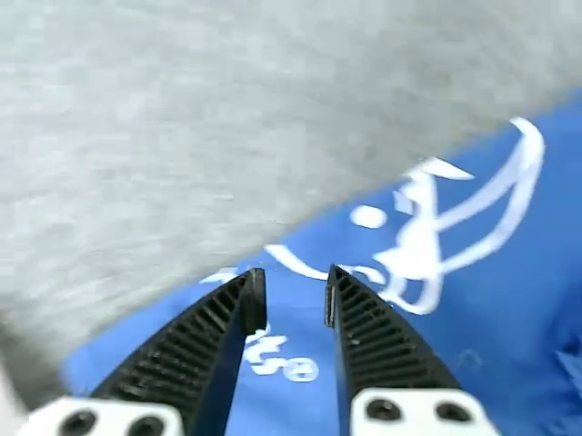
Operator: distance the spot at (564, 216) and the spot at (310, 317)
I need it in m. Tell me briefly.
Robot: The distance is about 0.122 metres.
Operator: Tell me the distance between the spot at (25, 306) and the spot at (356, 401). I need it in m. Tell me briefly.
Robot: About 0.211 metres.
Operator: Can you tell me whether the spot at (356, 401) or the spot at (564, 216) is closer to the camera? Tell me briefly.
Robot: It looks like the spot at (356, 401) is nearer.
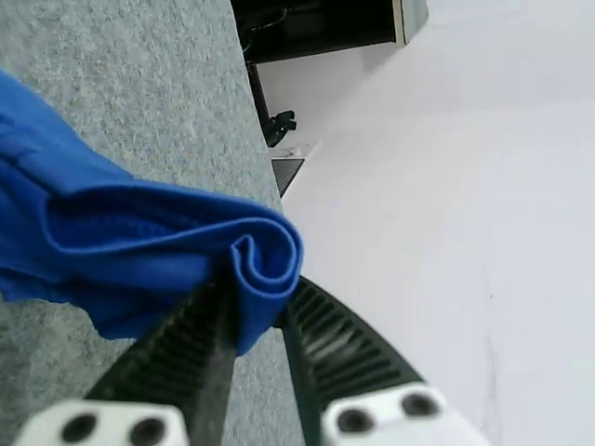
Operator: distance the spot at (429, 428) and the spot at (166, 48)
I need it in m. Tell me briefly.
Robot: The distance is about 0.319 metres.
Operator: Tell me the distance between the spot at (555, 16) and the spot at (419, 182). I need it in m. Tell me briefly.
Robot: About 0.814 metres.
Operator: Can you tell me whether the spot at (397, 35) or the spot at (166, 48) is closer to the camera? Tell me briefly.
Robot: It looks like the spot at (166, 48) is nearer.
